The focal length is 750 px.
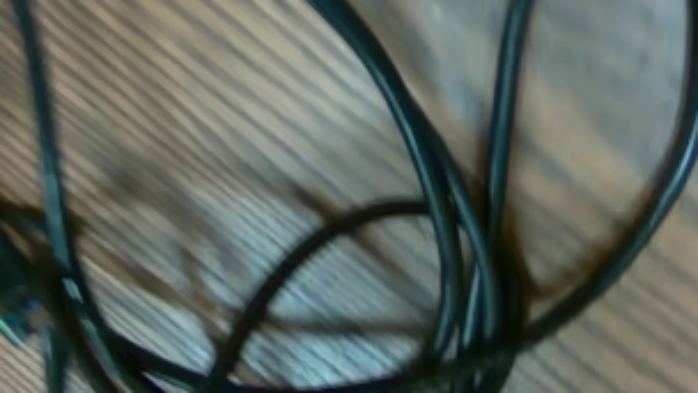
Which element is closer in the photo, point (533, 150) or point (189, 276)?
point (533, 150)

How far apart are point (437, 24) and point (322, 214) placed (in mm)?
52

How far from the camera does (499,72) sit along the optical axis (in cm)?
15.7

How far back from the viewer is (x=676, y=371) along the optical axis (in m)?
0.166

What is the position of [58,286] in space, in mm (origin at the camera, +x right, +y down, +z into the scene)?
(-77, 24, 195)

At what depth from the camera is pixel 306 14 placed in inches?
6.57

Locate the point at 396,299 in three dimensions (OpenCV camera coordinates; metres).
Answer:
(0.011, 0.024, 0.178)

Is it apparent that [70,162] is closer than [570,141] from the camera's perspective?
No

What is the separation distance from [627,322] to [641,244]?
1.9 centimetres

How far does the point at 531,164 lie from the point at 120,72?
3.96 inches

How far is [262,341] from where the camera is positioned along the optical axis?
0.625 feet

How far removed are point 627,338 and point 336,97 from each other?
0.277 ft

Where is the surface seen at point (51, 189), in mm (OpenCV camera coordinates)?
(-78, -2, 192)

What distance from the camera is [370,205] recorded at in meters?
0.174

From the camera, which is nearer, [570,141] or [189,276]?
[570,141]

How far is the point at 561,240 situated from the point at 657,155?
2.7cm

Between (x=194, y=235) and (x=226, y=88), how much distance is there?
0.039 meters

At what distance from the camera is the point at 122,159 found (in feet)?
0.616

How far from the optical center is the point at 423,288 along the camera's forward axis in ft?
0.577

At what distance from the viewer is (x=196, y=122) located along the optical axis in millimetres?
180

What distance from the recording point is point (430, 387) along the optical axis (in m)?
0.172
